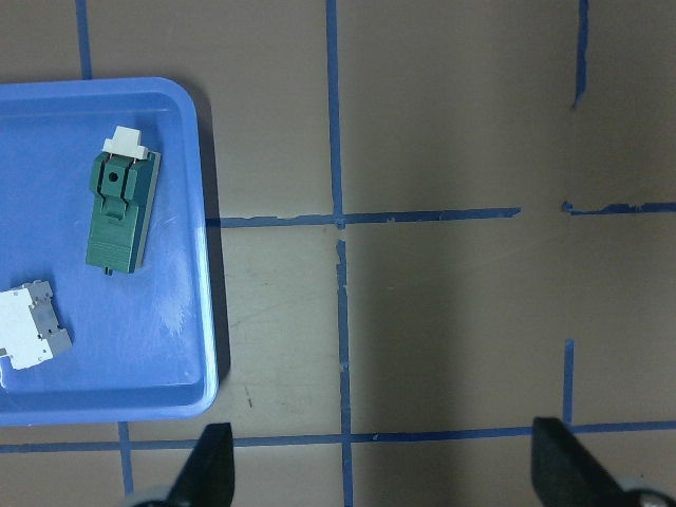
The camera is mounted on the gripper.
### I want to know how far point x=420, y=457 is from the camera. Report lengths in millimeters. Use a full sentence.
The depth of point x=420, y=457 is 535 mm.

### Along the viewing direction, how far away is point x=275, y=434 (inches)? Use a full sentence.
Along the camera's viewing axis, point x=275, y=434 is 20.8 in out.

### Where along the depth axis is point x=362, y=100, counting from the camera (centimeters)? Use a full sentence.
Point x=362, y=100 appears at a camera distance of 48.2 cm.

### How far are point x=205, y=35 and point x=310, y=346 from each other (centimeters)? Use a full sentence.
The segment joining point x=205, y=35 and point x=310, y=346 has a length of 32.7 cm.

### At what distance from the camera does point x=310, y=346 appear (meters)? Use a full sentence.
From the lens, point x=310, y=346 is about 0.516 m away.

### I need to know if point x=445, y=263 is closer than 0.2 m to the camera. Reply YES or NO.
NO

